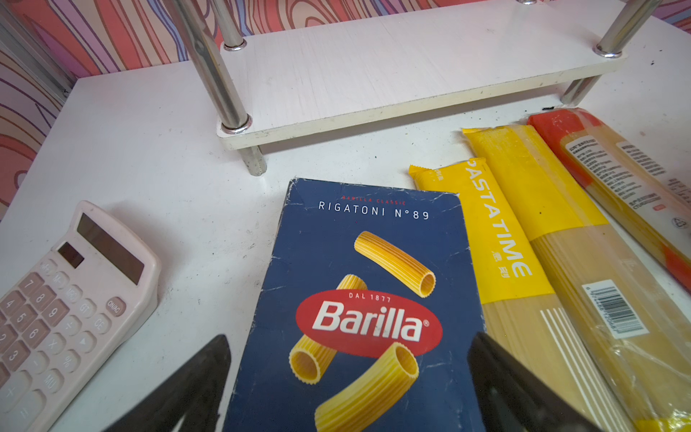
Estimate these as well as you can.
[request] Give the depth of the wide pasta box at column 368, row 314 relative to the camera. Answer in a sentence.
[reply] The wide pasta box at column 368, row 314 is at a depth of 5.9 inches.
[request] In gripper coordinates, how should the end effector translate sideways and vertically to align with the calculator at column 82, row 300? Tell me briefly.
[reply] It's 8.6 inches left and 2.5 inches down.
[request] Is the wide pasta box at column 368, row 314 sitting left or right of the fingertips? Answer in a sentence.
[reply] Measured against the claw, the wide pasta box at column 368, row 314 lies right.
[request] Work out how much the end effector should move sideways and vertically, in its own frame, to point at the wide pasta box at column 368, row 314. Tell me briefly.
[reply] Move the gripper 0.6 inches right and 1.3 inches down.
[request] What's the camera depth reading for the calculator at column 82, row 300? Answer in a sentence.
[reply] The distance between the lens and the calculator at column 82, row 300 is 7.9 inches.
